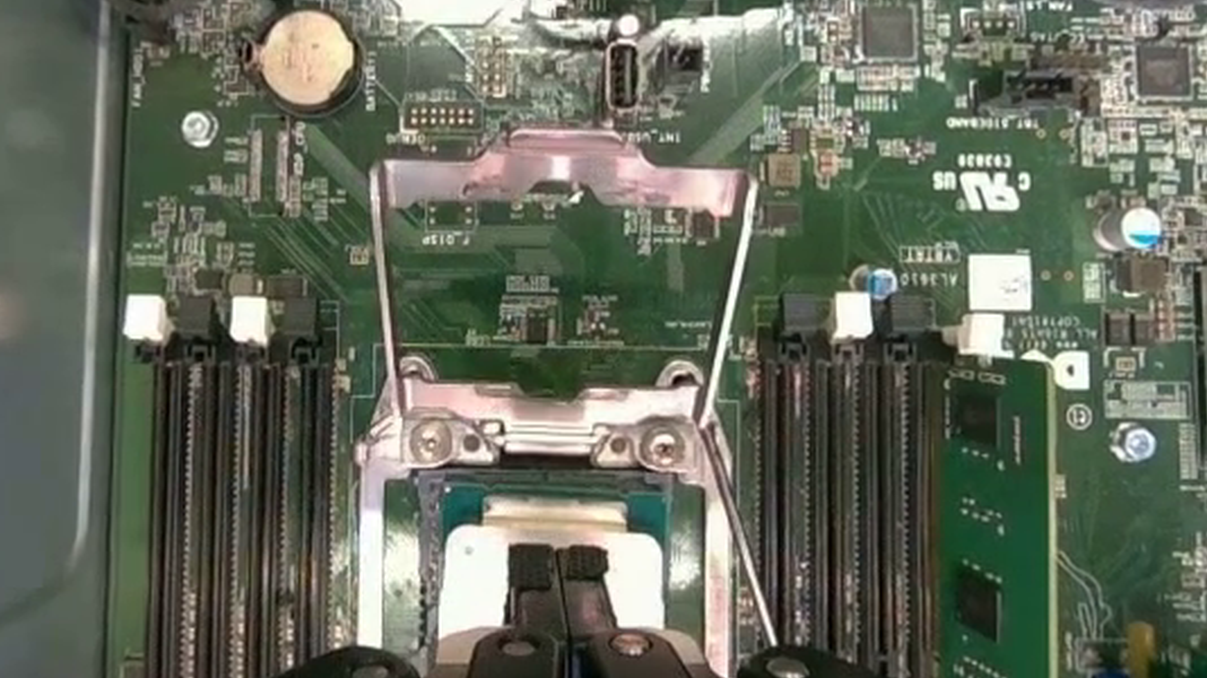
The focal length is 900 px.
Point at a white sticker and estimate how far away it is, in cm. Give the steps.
Position in the image: (1000, 276)
Edges: (968, 282), (1031, 282)
Apparent size = 1031 − 968 = 63 px
Actual size ≈ 1.3 cm
Distance = focal length × actual size / apparent size = 900 × 1.3 / 63 = 18.6 cm
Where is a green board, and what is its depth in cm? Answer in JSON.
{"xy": [864, 91], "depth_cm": 18.9}
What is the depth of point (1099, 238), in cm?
18.5
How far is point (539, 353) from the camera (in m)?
0.186
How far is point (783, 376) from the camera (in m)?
0.182
